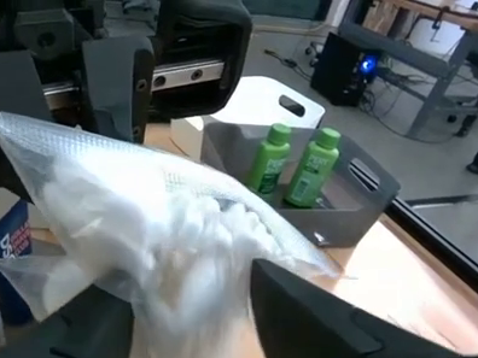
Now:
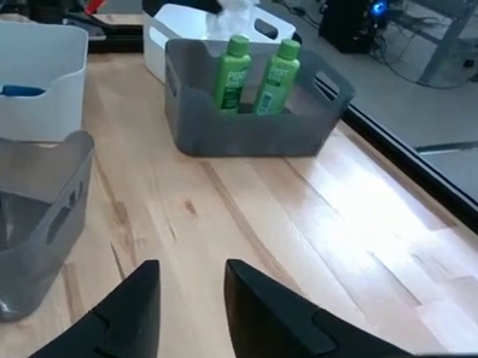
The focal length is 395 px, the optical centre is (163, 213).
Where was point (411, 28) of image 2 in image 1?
[397, 84]
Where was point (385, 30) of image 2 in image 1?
[373, 85]
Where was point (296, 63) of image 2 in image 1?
[335, 152]
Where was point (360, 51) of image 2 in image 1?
[350, 103]
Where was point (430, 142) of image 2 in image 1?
[422, 196]
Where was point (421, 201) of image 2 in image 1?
[470, 301]
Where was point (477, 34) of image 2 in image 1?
[457, 91]
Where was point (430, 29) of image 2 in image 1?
[415, 86]
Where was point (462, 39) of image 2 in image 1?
[446, 96]
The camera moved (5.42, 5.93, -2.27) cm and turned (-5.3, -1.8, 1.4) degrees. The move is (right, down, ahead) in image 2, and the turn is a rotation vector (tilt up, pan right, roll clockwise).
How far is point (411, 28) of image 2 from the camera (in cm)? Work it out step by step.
Match in image 1: (397, 84)
Lens distortion: small
Corrected for the turn = (397, 84) rotated by (5.3, 1.8, -1.4) degrees = (419, 33)
Disparity in x = 419 - 411 = 8 px, too small to triangulate
Depth by eye ≈ 305.5 cm
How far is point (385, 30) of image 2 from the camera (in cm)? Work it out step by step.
Match in image 1: (373, 85)
Lens distortion: small
Corrected for the turn = (373, 85) rotated by (5.3, 1.8, -1.4) degrees = (393, 35)
Disparity in x = 393 - 385 = 8 px, too small to triangulate
Depth by eye ≈ 323.8 cm
